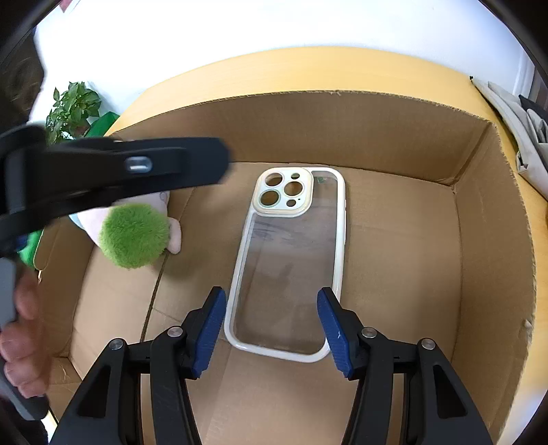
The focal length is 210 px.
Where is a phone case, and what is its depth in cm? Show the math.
Location: (289, 264)
Opposite edges: (238, 250), (343, 270)
Size in the image = √((343 − 238)² + (270 − 250)²) = 107 px
Actual size ≈ 7.8 cm
Depth = focal length × actual size / size in the image = 210 × 7.8 / 107 = 15.3 cm
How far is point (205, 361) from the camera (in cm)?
7.2
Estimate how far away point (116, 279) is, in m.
0.192
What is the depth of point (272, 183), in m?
0.176
